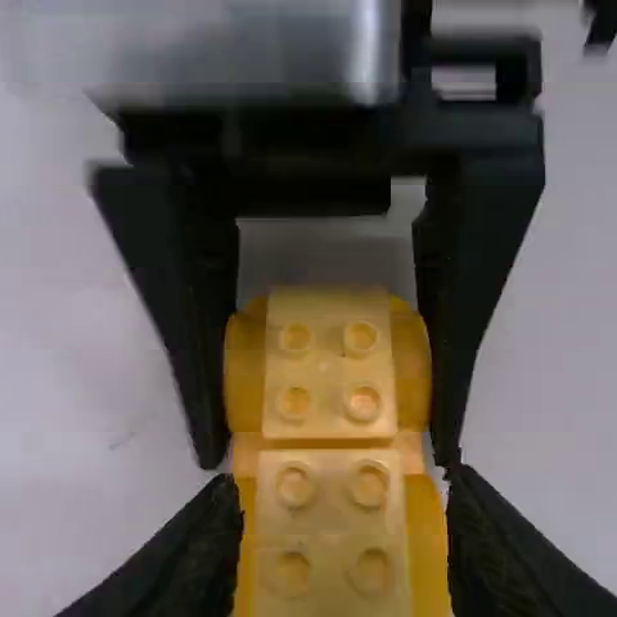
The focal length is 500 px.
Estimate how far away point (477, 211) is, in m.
0.11
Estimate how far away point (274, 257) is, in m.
0.18
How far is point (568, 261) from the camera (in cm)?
19.1
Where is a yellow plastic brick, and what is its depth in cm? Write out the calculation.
Pixel: (330, 366)
Opposite edges: (265, 363), (392, 363)
Apparent size = 392 − 265 = 127 px
Physical size ≈ 3.2 cm
Distance = focal length × physical size / apparent size = 500 × 3.2 / 127 = 12.6 cm
